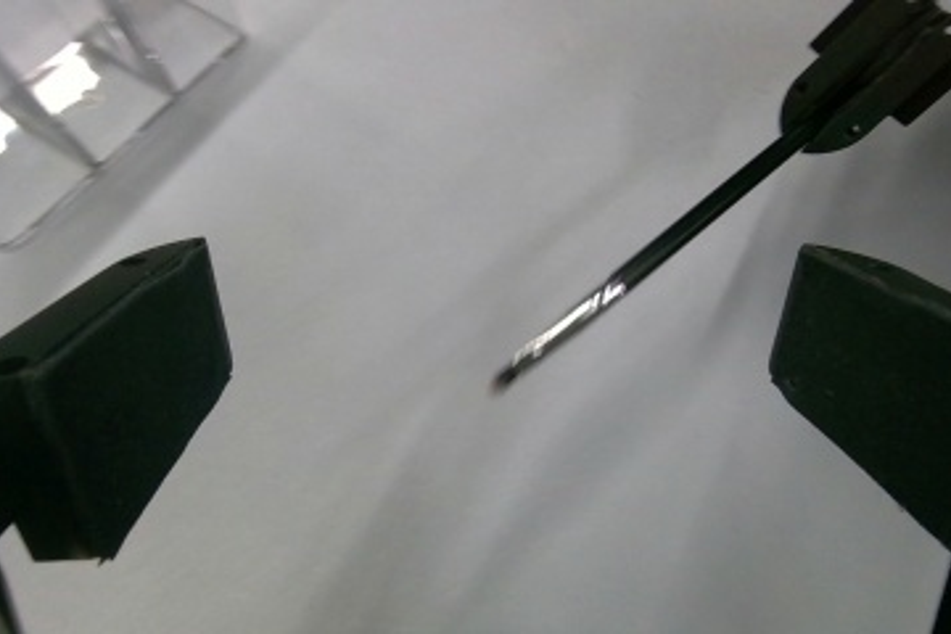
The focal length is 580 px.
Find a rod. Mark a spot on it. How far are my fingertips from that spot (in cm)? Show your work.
Where the fingertips would meet: pixel (493, 292), depth ~ 10.8 cm
Rod: pixel (593, 307), depth ~ 19.1 cm
Ahead = object depth - fingertip depth = 19.1 - 10.8 = 8.3 cm
Right of the fingertips ~ 3.7 cm
Down from the fingertips ~ 0.1 cm
Straight-line distance = sqrt(ahead**2 + right**2 + down**2) = sqrt(8.3**2 + 3.7**2 + 0.1**2) = 9.1 cm
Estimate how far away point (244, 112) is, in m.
0.226
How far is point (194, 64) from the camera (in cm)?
22.9
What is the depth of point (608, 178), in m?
0.218
